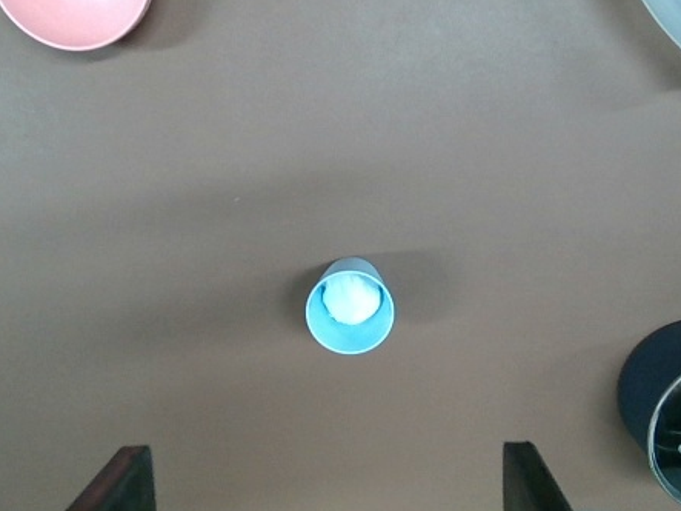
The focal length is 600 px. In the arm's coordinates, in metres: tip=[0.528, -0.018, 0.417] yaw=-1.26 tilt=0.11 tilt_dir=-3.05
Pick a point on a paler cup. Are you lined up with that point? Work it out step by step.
Paler cup: at (349, 305)
Going straight down, the gripper lands at: (364, 197)
Offset right in the image ≈ -0.015 m
Offset up in the image ≈ -0.099 m
Image right, in the arm's axes = (cos(yaw), sin(yaw)) = (cos(-1.26), sin(-1.26)) = (0.306, -0.952)
Image up, in the arm's axes = (-sin(yaw), cos(yaw)) = (0.952, 0.306)
Move = offset right × image right + offset up × image up = -0.015 × (0.306, -0.952) + (-0.099) × (0.952, 0.306) = (-0.099, -0.016) m
Target = tip + move = (0.528, -0.018) + (-0.099, -0.016) = (0.429, -0.034) m
Length of the move = √((-0.099)² + (-0.016)²) = 0.100 m
Lined up (within 0.02 m)? 0.100 ≥ 0.02, so no
